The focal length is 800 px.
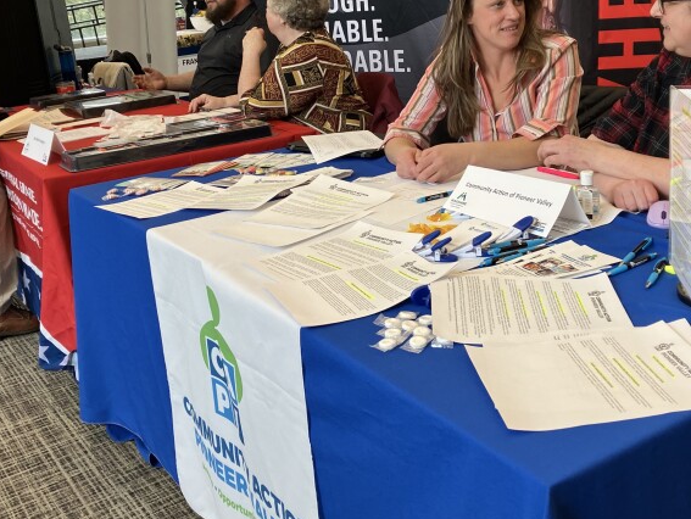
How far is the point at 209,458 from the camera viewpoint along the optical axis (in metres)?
1.52

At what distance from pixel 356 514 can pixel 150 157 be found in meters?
1.39

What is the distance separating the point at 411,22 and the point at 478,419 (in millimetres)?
2971

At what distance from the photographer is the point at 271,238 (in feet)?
4.60

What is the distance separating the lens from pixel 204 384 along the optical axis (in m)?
1.43

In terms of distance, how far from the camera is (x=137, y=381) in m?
1.79

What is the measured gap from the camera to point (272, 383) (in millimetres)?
1170

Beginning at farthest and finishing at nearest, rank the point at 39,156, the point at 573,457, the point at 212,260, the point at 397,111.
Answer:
1. the point at 397,111
2. the point at 39,156
3. the point at 212,260
4. the point at 573,457

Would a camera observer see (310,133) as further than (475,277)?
Yes

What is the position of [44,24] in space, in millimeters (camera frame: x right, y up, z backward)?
(-1230, 960, -3247)

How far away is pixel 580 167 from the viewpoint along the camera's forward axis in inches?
64.6

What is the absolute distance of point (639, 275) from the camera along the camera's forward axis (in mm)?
1140

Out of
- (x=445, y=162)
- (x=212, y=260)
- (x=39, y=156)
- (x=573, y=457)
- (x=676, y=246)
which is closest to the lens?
(x=573, y=457)

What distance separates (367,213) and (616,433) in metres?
0.81

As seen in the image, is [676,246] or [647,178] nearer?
[676,246]

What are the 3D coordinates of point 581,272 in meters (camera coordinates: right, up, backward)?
(0.34, -0.02, -1.15)

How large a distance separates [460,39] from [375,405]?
138 cm

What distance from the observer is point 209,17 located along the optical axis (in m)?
3.44

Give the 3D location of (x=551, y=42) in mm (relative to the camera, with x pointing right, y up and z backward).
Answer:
(539, 569, -2043)

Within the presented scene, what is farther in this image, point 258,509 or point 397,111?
point 397,111

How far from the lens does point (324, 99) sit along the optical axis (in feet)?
8.41

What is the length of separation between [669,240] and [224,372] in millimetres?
720

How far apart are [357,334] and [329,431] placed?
14cm
